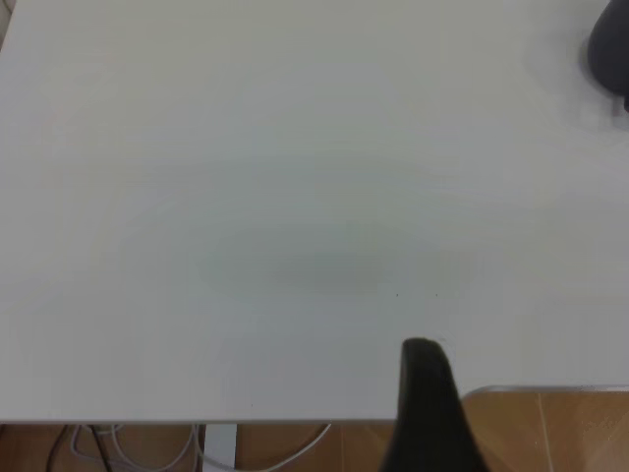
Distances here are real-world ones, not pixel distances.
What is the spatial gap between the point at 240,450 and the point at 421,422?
1224 mm

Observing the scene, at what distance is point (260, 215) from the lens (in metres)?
0.524

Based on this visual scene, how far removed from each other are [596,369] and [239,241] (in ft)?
0.988

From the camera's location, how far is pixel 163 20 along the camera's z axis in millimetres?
617

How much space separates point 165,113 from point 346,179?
184 mm

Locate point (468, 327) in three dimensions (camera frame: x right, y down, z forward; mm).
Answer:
(117, 68, 481)

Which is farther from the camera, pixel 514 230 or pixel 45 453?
pixel 45 453

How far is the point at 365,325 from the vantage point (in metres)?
0.482

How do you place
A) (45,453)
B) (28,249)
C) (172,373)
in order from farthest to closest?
(45,453) → (28,249) → (172,373)

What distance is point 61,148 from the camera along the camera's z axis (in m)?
0.553

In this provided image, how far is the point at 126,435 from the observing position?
1.286 m

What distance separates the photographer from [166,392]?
0.461 metres

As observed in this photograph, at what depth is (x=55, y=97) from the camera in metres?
0.577

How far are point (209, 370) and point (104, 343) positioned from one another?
0.284 feet

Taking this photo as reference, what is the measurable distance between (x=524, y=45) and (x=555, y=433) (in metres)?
0.905

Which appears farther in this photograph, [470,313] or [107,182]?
[107,182]

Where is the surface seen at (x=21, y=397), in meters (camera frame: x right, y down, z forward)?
(-0.227, 0.117, 0.460)

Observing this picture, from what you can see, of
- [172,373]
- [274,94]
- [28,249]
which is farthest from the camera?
[274,94]

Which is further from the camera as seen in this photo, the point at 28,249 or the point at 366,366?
the point at 28,249

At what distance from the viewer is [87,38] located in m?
0.607

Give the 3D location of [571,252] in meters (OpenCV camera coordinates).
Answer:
(0.209, 0.008, 0.508)

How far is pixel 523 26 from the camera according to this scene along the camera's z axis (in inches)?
24.09

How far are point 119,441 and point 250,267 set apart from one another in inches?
37.37
